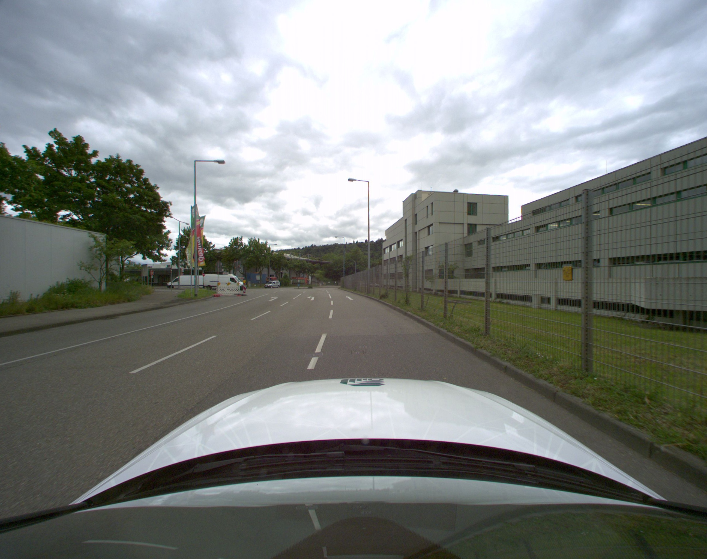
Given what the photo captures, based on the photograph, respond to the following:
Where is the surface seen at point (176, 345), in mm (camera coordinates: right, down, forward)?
(-4530, 1650, 6575)

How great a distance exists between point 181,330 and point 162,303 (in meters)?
10.9

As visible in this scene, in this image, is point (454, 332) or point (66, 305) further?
point (66, 305)

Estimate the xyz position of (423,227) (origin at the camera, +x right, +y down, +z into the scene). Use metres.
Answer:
(11.86, -9.03, 48.23)

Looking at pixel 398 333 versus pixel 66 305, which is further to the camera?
pixel 66 305

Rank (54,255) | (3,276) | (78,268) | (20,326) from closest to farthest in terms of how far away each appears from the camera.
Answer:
1. (20,326)
2. (3,276)
3. (54,255)
4. (78,268)

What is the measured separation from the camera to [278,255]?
248 feet

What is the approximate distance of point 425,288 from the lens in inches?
418

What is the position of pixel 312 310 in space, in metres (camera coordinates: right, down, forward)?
(-2.43, 1.67, 13.92)

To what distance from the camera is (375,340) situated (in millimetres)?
6719

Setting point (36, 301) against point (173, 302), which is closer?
point (36, 301)

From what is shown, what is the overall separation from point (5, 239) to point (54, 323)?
7.82 metres

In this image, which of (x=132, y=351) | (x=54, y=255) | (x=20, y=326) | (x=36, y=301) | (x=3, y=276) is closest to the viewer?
(x=132, y=351)

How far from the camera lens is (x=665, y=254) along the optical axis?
18.2 metres

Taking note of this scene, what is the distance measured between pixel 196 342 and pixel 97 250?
1700cm

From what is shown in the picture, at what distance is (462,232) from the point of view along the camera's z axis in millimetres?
43919

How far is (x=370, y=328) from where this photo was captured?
27.4ft

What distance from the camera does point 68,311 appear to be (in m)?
12.5

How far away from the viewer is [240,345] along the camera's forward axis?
6.49 metres

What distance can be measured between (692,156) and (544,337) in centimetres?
758

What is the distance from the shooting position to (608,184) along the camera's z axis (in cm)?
328

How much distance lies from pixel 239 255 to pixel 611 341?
220 ft

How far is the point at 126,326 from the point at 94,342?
2.90m
